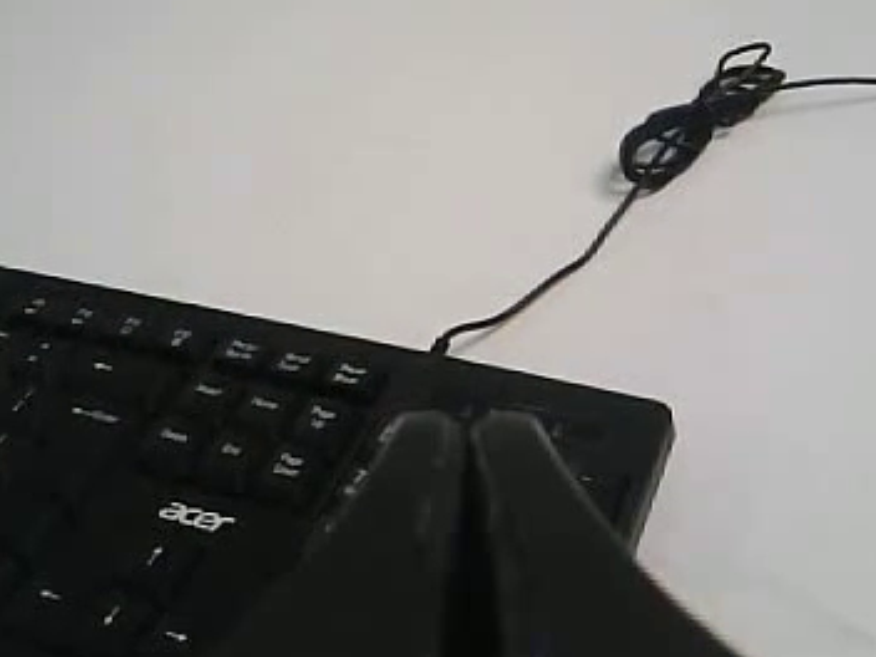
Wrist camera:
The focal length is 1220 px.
Centering the tool tip on the keyboard at pixel (31, 426) calls for a sideways translation of 124 millimetres to the left.
Along where the gripper points, the separation between its tips and the keyboard at pixel (31, 426) is 224 millimetres.
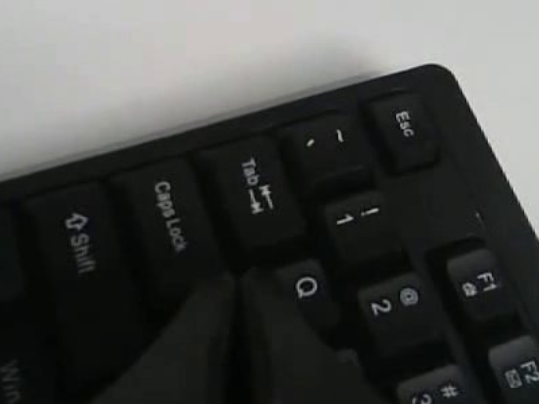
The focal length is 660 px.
Centering the tool tip on the keyboard at pixel (0, 342) calls for a sideways translation of 44 millimetres to the left.
Along where the gripper points, the separation between its tips and the keyboard at pixel (0, 342) is 5 millimetres.
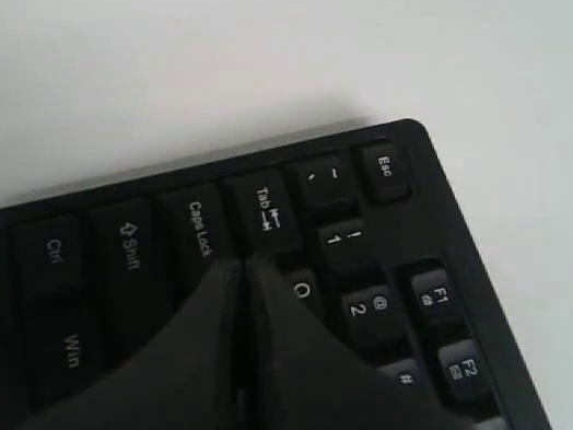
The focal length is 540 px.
Centering the tool tip on the keyboard at pixel (160, 236) calls for a sideways translation of 21 millimetres to the left.
Along where the gripper points, the separation between its tips and the keyboard at pixel (160, 236) is 27 millimetres.
